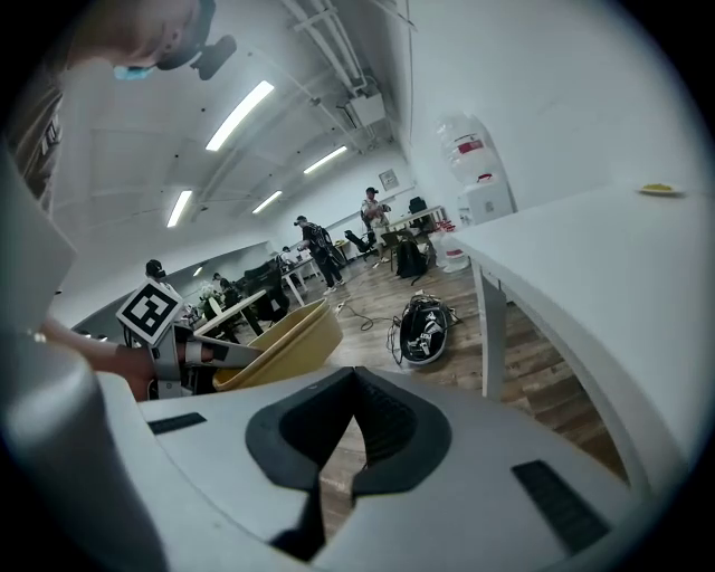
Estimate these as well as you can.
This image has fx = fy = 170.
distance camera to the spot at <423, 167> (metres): 2.60
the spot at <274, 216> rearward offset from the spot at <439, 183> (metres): 3.22
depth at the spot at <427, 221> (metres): 4.45
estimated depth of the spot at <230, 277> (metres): 5.24
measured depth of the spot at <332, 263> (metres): 3.32
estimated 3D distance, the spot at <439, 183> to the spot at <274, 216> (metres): 5.30
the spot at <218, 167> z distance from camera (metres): 2.66
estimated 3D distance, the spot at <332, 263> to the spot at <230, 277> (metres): 4.38
